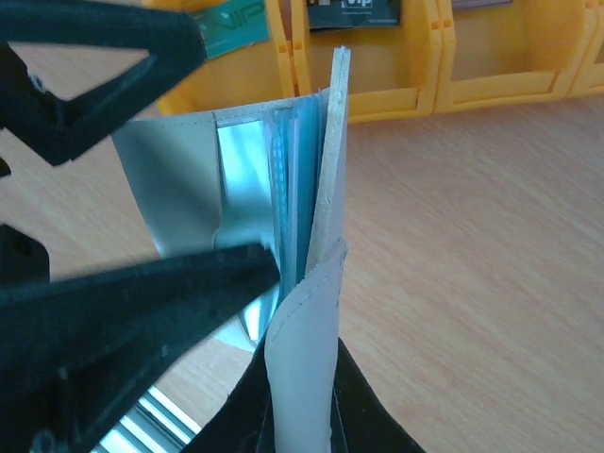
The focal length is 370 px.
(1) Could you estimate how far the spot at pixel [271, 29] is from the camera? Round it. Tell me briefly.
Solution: 31 centimeters.
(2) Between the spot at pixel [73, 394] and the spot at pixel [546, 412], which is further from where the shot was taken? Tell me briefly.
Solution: Probably the spot at pixel [546, 412].
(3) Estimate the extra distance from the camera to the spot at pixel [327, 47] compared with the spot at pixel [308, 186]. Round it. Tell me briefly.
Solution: The spot at pixel [327, 47] is farther by 29 centimeters.
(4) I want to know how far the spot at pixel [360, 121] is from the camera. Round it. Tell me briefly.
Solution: It's 35 centimeters away.
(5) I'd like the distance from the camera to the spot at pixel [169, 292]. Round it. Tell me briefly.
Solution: 7 centimeters, roughly.
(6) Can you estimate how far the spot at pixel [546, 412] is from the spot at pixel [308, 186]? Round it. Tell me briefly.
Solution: I'd say 39 centimeters.
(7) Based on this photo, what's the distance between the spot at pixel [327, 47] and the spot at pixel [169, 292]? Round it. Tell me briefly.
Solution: My estimate is 37 centimeters.
